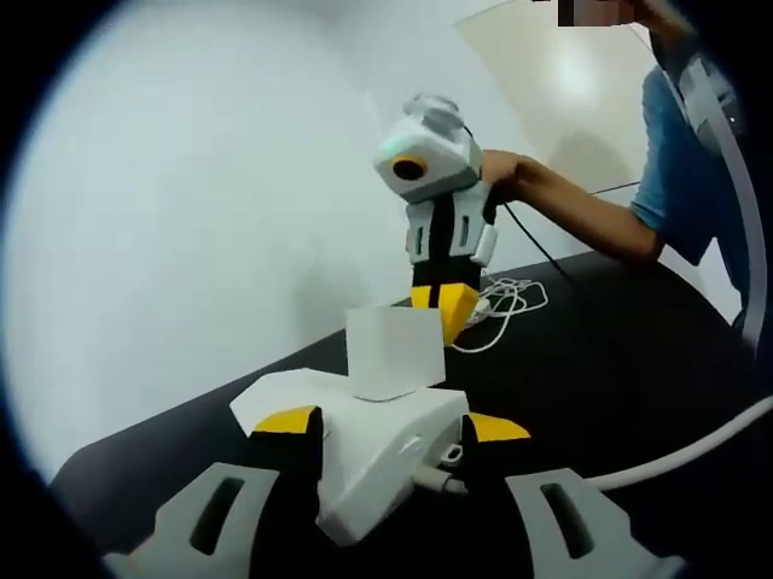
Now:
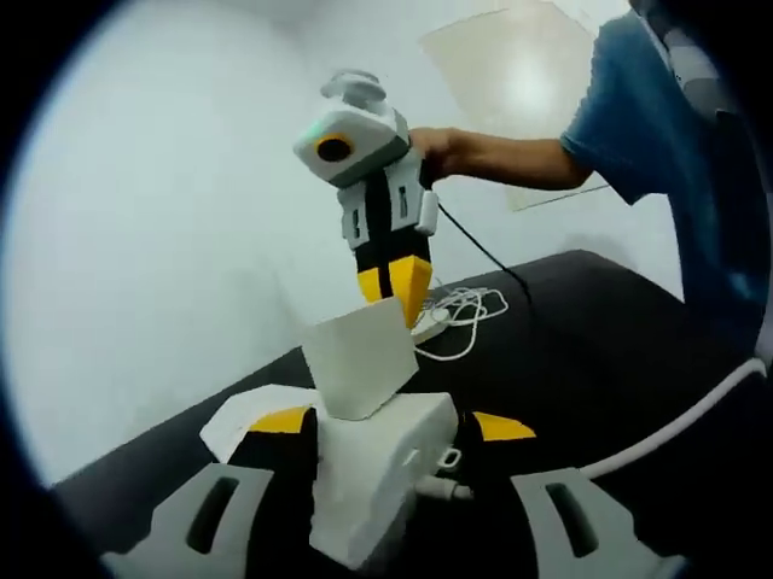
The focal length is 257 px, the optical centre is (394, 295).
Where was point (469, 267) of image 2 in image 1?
[518, 258]
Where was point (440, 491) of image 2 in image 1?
[433, 482]
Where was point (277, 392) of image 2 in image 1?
[307, 376]
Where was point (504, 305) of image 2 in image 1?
[544, 299]
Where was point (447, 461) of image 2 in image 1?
[450, 456]
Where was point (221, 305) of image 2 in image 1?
[266, 287]
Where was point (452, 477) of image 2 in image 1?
[451, 471]
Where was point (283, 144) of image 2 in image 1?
[328, 131]
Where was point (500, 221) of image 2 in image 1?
hidden
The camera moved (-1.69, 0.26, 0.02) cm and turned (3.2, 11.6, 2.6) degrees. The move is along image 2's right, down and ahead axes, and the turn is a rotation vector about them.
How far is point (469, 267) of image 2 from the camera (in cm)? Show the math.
In image 1: (518, 258)
Lens distortion: too large to triangulate
Depth ≈ 72.3 cm
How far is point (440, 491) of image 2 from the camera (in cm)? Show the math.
In image 1: (433, 482)
Lens distortion: too large to triangulate
Depth ≈ 8.3 cm
